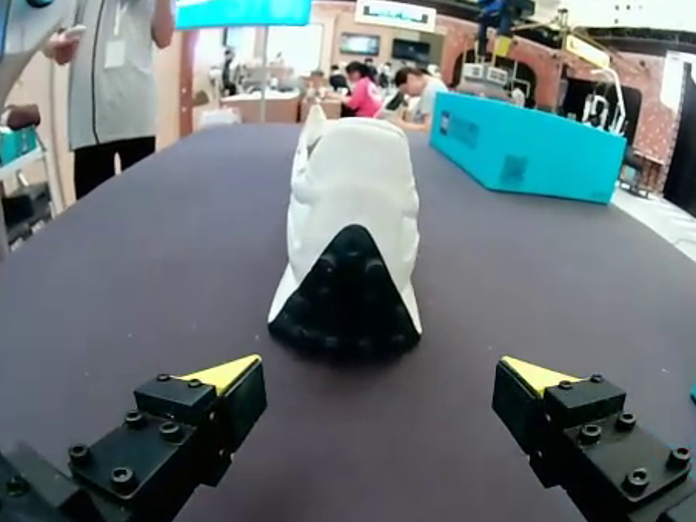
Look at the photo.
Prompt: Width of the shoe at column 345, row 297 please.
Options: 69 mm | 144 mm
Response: 69 mm

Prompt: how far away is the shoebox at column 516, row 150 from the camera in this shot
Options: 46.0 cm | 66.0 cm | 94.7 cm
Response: 46.0 cm

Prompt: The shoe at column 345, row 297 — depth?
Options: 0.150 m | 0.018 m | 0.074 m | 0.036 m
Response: 0.150 m

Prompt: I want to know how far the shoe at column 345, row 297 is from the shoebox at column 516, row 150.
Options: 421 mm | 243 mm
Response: 421 mm

